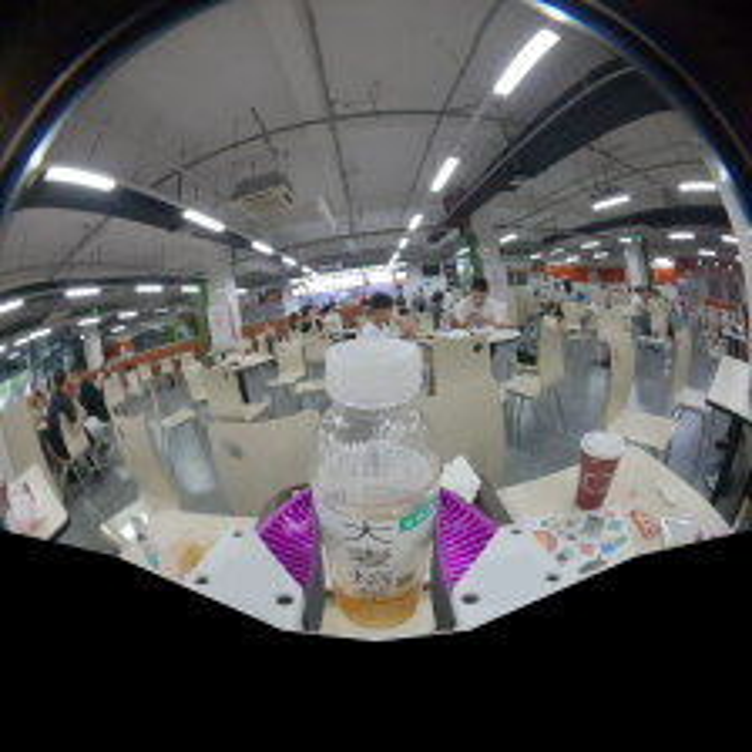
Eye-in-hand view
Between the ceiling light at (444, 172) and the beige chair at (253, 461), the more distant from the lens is the ceiling light.
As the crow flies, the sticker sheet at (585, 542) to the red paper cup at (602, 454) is 0.142m.
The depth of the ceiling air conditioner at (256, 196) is 3.356m.
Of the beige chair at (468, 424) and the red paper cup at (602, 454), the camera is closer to the red paper cup.
